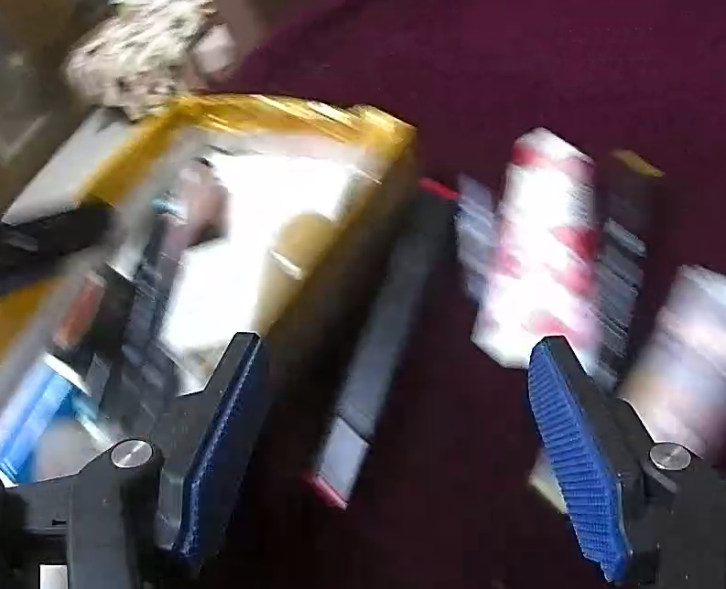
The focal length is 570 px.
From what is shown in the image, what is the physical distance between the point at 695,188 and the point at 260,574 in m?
0.233

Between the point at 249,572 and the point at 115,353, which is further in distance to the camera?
the point at 115,353

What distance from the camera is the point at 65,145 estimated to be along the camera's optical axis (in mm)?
2652

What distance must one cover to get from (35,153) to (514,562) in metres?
3.166

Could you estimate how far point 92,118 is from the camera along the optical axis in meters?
2.689

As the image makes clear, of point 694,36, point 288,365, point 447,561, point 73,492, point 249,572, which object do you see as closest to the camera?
point 73,492

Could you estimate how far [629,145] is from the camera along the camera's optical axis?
234 mm

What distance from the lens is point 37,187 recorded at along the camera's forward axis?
2.498 m

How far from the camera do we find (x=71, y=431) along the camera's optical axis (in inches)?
9.68

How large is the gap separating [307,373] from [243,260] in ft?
0.196

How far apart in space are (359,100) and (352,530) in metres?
0.259

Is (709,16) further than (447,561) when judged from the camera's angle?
Yes

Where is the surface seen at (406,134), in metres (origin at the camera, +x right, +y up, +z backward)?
(0.020, 0.073, -0.250)

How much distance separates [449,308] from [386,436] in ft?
0.192

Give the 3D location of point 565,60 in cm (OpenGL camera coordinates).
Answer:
(11.5, 13.1, -28.6)

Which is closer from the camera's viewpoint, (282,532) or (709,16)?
(282,532)

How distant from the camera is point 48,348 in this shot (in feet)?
1.001

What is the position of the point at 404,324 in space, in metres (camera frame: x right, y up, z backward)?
(0.016, -0.012, -0.219)

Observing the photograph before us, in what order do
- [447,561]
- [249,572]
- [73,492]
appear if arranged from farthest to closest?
[249,572]
[447,561]
[73,492]

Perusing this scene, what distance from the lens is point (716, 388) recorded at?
15.1 centimetres

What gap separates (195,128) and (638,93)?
0.904ft

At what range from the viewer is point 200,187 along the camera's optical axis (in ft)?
0.988

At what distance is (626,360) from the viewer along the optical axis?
7.12 inches
